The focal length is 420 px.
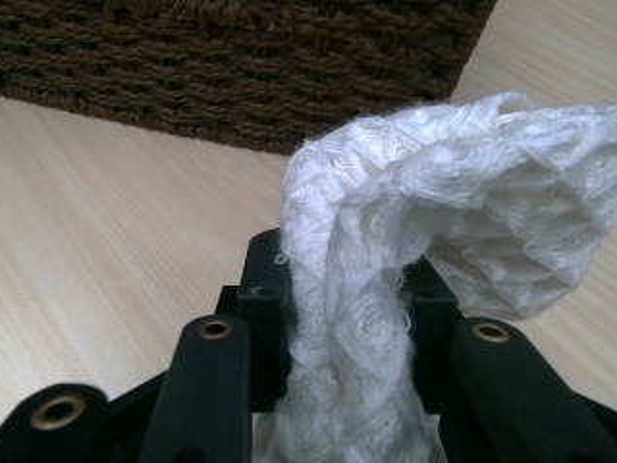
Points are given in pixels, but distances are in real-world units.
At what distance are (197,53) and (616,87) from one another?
0.273 metres

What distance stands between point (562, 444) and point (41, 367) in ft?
0.517

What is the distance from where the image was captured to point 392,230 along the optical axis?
0.254 feet

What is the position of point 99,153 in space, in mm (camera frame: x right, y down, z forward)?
(-105, -39, 203)

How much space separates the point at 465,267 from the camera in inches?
3.73

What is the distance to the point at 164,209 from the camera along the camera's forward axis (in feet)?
0.617

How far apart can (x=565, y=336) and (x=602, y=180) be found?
0.120 metres

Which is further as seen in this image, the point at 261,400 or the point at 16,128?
the point at 16,128

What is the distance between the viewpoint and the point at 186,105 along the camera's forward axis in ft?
0.662

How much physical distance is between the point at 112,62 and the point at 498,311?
187mm

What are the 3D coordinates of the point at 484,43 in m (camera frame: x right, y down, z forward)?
(0.124, -0.133, 0.301)

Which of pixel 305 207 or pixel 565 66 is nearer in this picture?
pixel 305 207

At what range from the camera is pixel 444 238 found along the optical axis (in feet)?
0.284

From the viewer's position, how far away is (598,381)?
166 millimetres

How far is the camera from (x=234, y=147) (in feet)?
0.707

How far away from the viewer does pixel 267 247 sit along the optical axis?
0.092 metres

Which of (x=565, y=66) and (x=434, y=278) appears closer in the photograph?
(x=434, y=278)
